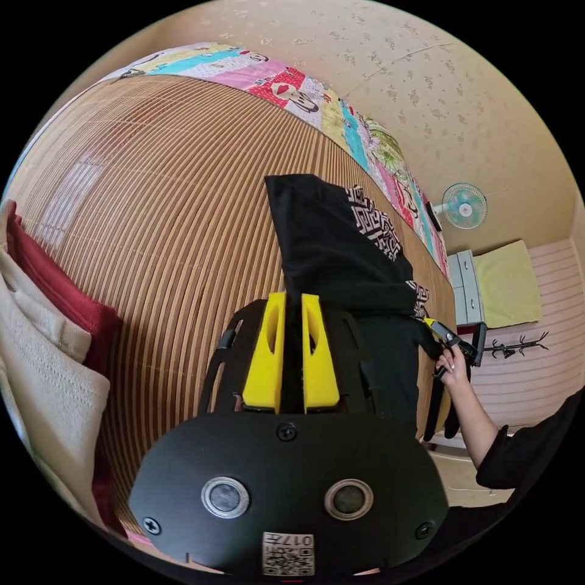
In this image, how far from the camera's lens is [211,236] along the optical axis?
0.481 ft

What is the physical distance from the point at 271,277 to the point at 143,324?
0.417ft

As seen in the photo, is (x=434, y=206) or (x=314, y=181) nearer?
(x=314, y=181)

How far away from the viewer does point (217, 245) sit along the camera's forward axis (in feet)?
0.488

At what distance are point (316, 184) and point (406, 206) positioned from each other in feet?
1.948

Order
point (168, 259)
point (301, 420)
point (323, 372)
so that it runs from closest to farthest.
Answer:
point (301, 420) < point (323, 372) < point (168, 259)

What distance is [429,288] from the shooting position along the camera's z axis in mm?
538

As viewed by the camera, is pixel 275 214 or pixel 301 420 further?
pixel 275 214

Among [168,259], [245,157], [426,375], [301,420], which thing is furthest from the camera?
[426,375]

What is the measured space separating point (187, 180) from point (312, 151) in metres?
0.248

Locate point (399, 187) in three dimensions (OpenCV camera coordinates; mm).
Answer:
(451, -479, 577)

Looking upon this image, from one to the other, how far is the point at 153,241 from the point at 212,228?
58 mm

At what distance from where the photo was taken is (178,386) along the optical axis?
112 mm

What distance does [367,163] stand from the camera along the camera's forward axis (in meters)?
0.421

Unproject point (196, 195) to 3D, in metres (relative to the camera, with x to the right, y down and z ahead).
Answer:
(-0.102, -0.104, 0.141)

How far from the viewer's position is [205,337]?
13.2cm

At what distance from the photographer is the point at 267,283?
172 millimetres

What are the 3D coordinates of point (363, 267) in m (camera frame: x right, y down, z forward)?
(0.099, -0.045, 0.239)

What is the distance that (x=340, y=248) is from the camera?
9.09 inches

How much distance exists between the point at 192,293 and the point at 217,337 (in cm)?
4.4

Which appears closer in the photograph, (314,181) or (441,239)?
(314,181)

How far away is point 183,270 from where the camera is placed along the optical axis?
13.0cm

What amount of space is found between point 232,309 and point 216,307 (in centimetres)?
1.4
